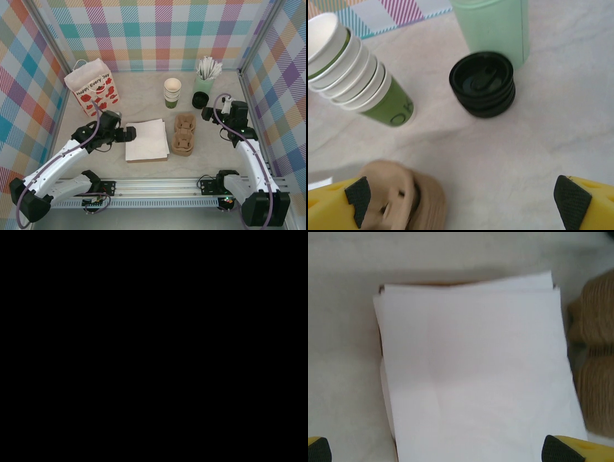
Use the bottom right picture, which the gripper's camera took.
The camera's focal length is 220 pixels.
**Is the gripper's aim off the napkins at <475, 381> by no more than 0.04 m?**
no

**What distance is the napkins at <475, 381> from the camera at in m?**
0.209

